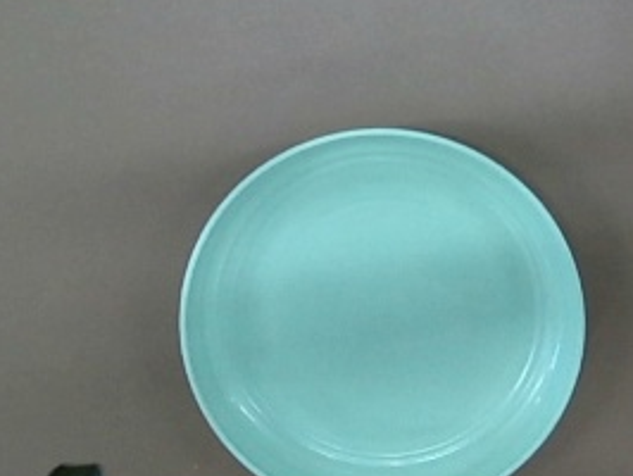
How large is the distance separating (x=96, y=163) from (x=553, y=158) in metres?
0.230

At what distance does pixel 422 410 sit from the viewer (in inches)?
19.06

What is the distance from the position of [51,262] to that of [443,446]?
22.2 cm

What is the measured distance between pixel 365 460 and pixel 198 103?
201 millimetres

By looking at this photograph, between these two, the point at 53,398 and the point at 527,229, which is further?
the point at 53,398

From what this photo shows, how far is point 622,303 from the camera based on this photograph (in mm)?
467

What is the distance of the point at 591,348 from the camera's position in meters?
0.475

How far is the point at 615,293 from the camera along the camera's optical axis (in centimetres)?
46.6

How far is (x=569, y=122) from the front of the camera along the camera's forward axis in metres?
0.448

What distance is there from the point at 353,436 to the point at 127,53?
226 mm

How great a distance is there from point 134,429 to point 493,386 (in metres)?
0.190

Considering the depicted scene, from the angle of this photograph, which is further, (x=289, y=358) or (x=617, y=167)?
(x=289, y=358)

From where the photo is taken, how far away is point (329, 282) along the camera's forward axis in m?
0.476

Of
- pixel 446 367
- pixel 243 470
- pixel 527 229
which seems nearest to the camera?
pixel 527 229

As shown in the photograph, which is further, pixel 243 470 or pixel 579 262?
pixel 243 470

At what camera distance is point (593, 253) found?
0.463 m

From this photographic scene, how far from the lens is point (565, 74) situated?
443 mm

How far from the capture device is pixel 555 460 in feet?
1.614

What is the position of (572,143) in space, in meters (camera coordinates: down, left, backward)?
(-0.047, -0.129, -0.451)

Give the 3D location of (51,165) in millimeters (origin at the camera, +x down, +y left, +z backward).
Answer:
(-38, 132, -484)

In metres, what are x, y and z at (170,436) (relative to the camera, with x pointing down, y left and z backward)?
(0.103, 0.075, -0.512)

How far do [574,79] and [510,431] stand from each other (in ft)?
0.592

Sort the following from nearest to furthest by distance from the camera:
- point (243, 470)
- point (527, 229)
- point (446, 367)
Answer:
point (527, 229) < point (446, 367) < point (243, 470)
